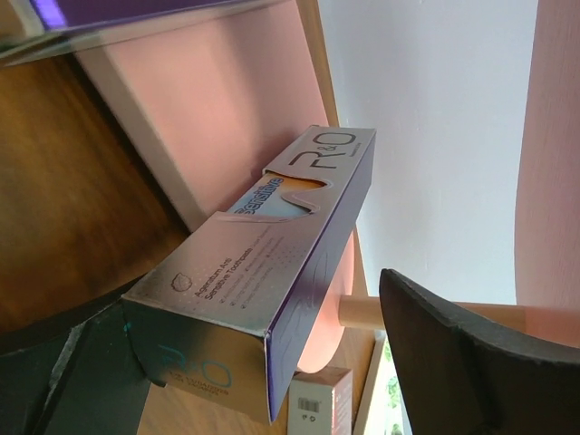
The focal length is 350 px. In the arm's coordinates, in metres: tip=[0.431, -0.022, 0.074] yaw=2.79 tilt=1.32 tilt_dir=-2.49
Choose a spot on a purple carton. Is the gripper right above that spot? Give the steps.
Purple carton: pixel (222, 316)
Going straight down, the gripper lands at: (276, 278)
Offset right in the image ≈ -0.052 m
Offset up in the image ≈ -0.007 m
Image right, in the arm's axes = (cos(yaw), sin(yaw)) = (cos(2.79), sin(2.79)) = (-0.939, 0.344)
Image up, in the arm's axes = (-sin(yaw), cos(yaw)) = (-0.344, -0.939)
Move = offset right × image right + offset up × image up = -0.052 × (-0.939, 0.344) + (-0.007) × (-0.344, -0.939) = (0.051, -0.011) m
Goal = tip + move = (0.431, -0.022) + (0.051, -0.011) = (0.482, -0.033) m
Distance to move = √(0.051² + (-0.011)²) = 0.052 m
Lined up (within 0.02 m)? 0.052 ≥ 0.02, so no
